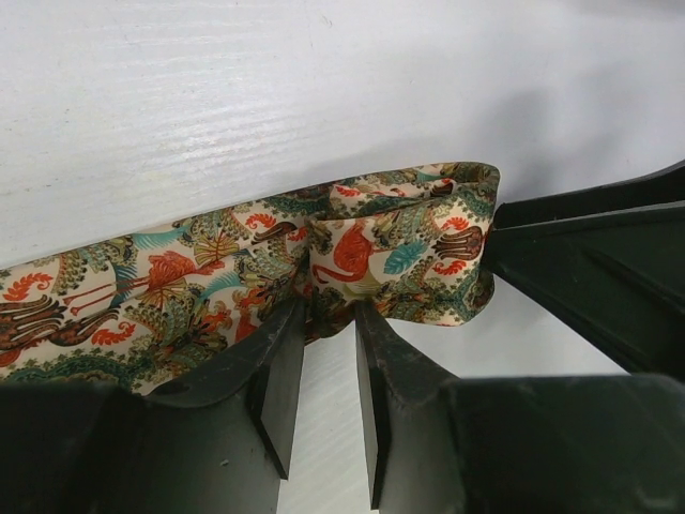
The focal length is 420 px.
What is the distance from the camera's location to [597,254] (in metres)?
0.14

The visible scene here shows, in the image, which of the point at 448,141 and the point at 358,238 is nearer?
the point at 358,238

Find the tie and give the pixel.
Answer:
(214, 273)

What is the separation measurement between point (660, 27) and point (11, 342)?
1.394 ft

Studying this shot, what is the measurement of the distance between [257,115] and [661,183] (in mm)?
174

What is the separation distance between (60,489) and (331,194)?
11.7 centimetres

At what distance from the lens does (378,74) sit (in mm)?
165

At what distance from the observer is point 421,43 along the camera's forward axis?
0.579 feet

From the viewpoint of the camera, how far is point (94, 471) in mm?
34

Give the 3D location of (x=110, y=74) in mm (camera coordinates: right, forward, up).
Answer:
(-65, 114, 52)

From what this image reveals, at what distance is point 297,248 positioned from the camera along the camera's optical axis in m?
0.14

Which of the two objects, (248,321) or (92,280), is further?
(248,321)

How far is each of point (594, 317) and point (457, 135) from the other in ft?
0.33

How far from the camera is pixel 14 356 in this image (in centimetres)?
10.3

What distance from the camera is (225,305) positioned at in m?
0.13

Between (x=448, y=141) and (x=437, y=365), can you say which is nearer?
(x=437, y=365)

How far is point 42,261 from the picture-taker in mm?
108

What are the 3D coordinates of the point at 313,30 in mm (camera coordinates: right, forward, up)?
(-12, 148, 83)
